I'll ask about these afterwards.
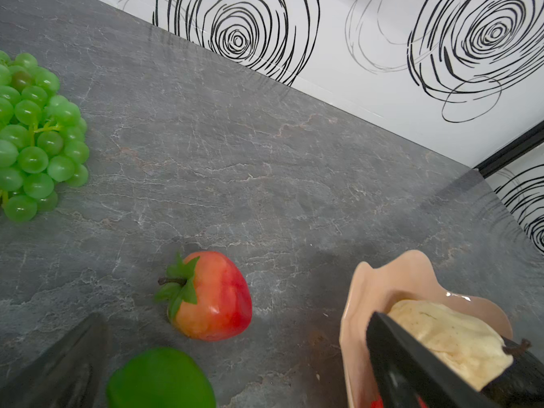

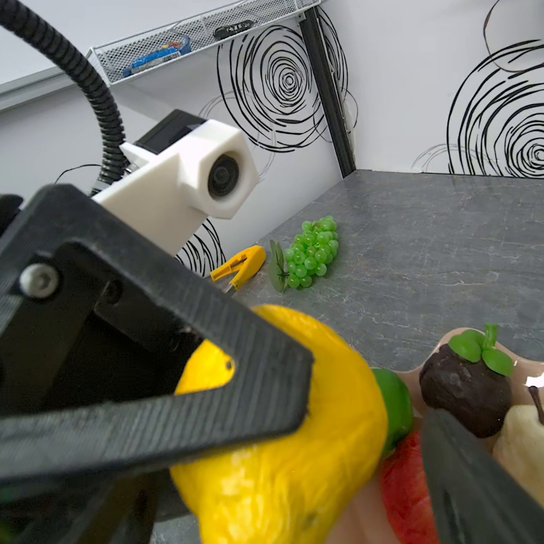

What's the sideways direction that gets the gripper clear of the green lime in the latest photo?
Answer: left
